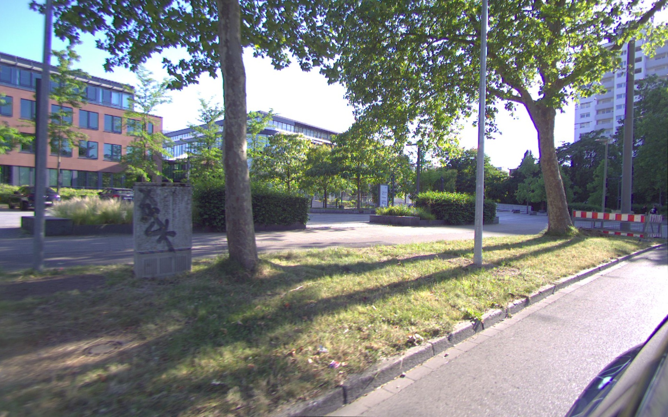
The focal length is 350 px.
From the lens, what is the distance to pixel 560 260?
7.94m

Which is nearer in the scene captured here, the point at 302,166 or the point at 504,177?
the point at 302,166

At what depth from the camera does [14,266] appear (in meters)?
5.54

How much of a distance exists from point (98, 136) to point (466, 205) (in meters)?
47.4

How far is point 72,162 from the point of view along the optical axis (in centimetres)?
4366

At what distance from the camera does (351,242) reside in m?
9.73

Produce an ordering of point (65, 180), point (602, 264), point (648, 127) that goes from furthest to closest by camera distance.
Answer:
1. point (65, 180)
2. point (648, 127)
3. point (602, 264)

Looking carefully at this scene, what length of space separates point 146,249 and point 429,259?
525cm

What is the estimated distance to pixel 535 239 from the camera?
11154 millimetres

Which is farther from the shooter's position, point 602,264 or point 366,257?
point 602,264

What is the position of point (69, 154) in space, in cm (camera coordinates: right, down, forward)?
(-3277, -602, 4355)

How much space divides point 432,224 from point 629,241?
24.9 ft

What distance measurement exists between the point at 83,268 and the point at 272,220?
766 centimetres

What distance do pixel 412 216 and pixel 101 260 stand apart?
539 inches

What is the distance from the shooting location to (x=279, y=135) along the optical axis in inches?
1304

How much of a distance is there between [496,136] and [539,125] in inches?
131

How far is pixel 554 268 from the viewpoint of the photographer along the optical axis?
7.18 meters

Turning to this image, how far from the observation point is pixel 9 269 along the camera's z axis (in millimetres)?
5326

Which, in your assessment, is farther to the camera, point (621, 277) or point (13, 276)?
point (621, 277)

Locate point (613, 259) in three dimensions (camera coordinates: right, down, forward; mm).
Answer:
(7303, 1347, 8871)

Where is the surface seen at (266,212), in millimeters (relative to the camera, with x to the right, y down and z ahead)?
(-2325, 276, 12719)

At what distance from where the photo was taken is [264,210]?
12658mm

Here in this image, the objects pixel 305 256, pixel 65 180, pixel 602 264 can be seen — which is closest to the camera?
pixel 305 256
